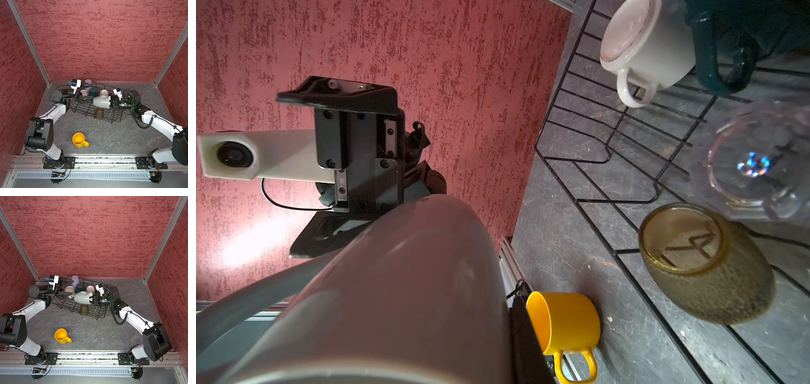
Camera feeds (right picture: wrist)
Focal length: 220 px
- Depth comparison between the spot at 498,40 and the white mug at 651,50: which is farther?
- the spot at 498,40
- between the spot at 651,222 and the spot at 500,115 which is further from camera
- the spot at 500,115
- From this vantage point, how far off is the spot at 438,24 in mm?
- 572 mm
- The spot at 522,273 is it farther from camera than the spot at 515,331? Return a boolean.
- true
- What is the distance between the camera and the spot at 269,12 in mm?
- 484 mm
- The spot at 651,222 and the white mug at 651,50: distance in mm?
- 186 mm
